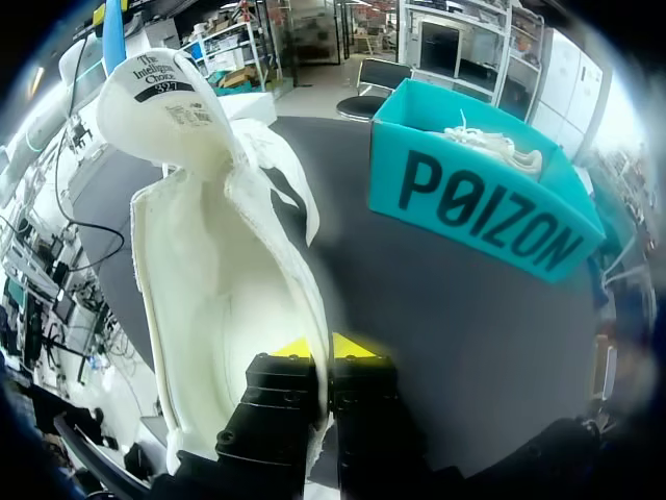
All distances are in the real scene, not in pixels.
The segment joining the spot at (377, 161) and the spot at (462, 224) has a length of 15.1 centimetres.
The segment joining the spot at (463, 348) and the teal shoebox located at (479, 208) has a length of 18.3 centimetres.
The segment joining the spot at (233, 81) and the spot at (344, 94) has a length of 161.2 centimetres.
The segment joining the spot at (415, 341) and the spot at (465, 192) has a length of 19.7 centimetres.
